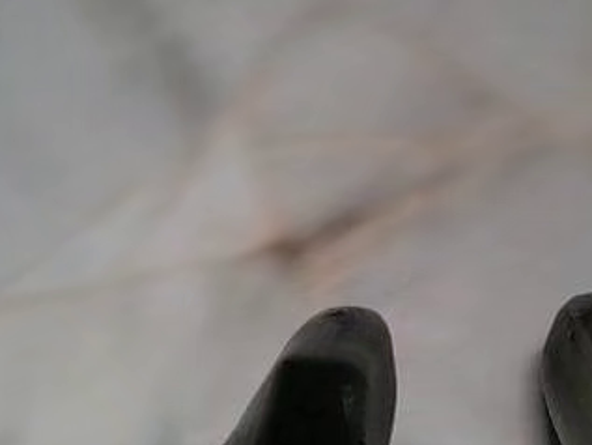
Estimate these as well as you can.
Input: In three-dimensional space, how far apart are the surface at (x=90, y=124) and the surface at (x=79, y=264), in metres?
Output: Looks like 0.145 m.
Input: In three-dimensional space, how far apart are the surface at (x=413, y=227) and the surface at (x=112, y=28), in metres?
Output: Looks like 0.387 m.
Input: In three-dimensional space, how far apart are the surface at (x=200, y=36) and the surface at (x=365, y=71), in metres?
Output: Looks like 0.176 m.
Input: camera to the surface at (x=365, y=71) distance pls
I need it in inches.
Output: I'd say 30.0 in.
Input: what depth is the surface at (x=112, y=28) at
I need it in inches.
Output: Somewhere near 33.2 in.
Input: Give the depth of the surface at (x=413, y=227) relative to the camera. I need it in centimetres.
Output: That's 69.1 cm.
